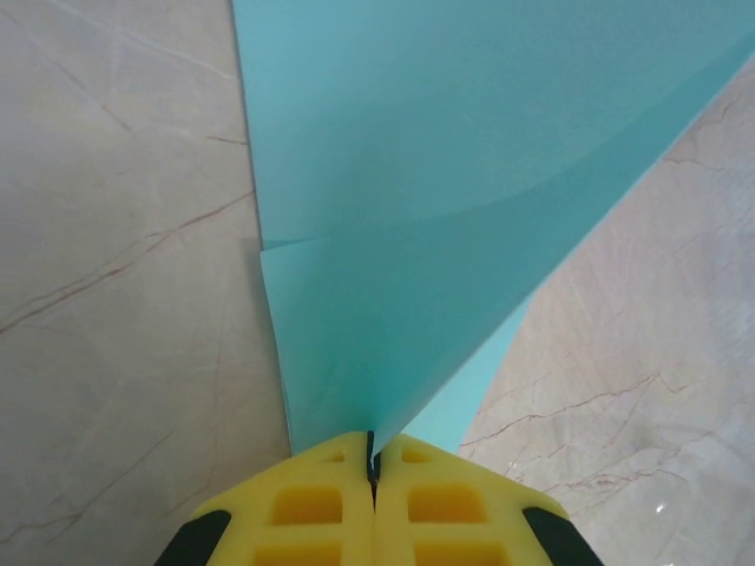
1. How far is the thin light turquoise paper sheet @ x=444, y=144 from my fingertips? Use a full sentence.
The distance from the fingertips to the thin light turquoise paper sheet @ x=444, y=144 is 7.0 cm.
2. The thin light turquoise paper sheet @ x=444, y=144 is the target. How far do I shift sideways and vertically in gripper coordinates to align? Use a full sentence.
Aligning the claw with the thin light turquoise paper sheet @ x=444, y=144 in the gripper's frame takes 1.6 cm right and 5.5 cm up.
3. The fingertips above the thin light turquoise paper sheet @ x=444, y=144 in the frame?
No.
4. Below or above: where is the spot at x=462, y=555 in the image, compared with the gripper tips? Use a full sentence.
The spot at x=462, y=555 appears below the gripper tips in the image.
